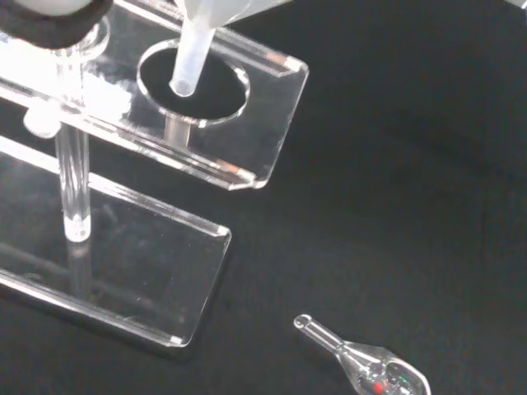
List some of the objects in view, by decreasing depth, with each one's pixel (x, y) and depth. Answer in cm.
clear acrylic rack: [73, 239], 34.6 cm
glass tube: [72, 143], 25.9 cm

